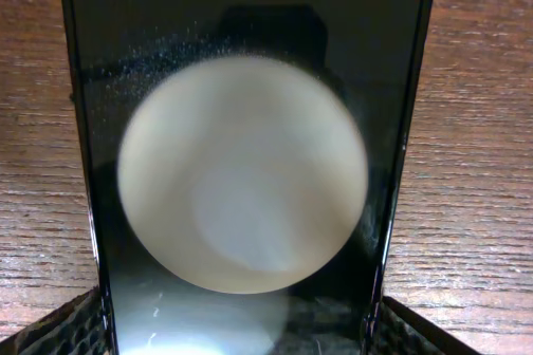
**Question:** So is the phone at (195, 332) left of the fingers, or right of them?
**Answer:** left

